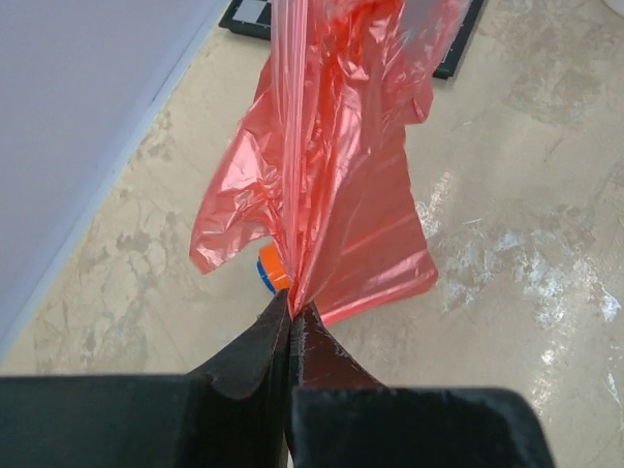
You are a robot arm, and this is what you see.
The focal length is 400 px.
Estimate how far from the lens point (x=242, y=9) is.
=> about 54.1 centimetres
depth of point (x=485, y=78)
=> about 45.2 centimetres
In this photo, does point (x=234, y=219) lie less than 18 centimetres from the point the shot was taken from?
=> yes
